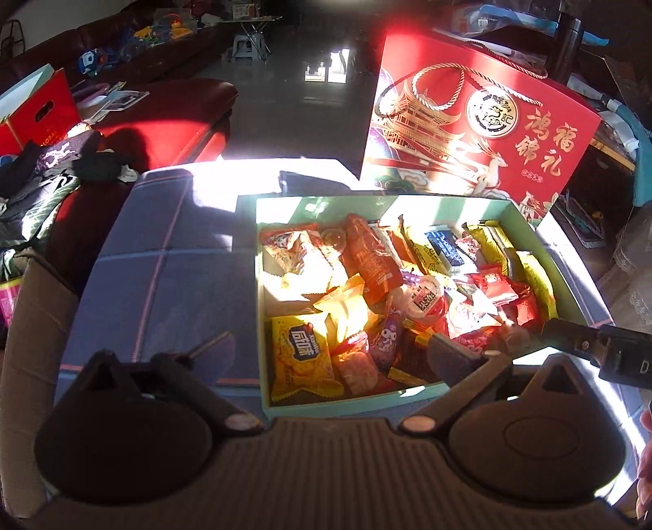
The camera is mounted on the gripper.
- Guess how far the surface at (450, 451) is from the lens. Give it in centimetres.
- About 4.9 centimetres.
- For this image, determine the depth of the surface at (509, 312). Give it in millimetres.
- About 317 millimetres.
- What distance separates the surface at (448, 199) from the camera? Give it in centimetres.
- About 39.6 centimetres.
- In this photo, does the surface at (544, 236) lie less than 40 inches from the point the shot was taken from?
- Yes.
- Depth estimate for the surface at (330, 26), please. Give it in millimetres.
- About 3025 millimetres.
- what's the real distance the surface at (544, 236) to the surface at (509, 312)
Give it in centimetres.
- About 25.9 centimetres.
